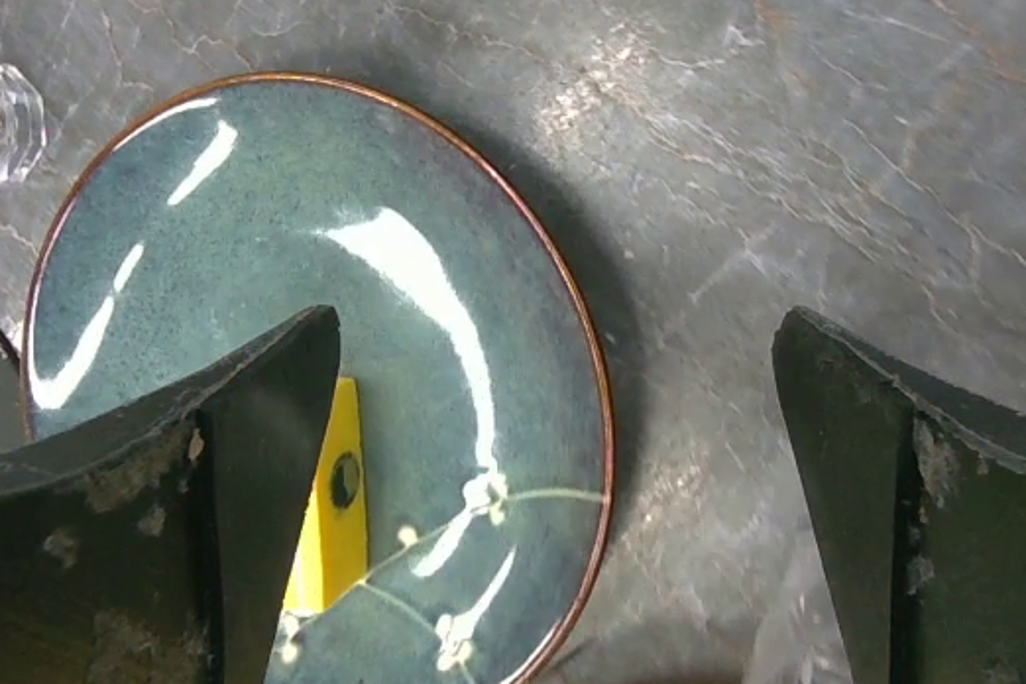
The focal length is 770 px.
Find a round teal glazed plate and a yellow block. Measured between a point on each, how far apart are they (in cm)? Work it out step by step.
Round teal glazed plate: at (274, 195), depth: about 24.7 cm
Yellow block: at (329, 563), depth: about 22.9 cm
Gap in the image plane: about 11.3 cm
Depth gap = 24.7 - 22.9 = 1.8 cm
Total distance = sqrt(gap in the image plane^2 + depth gap^2) = sqrt(11.3^2 + 1.8^2) = 11.4 cm
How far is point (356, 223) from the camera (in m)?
0.240
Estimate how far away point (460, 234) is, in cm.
22.5
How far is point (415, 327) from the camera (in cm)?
23.8
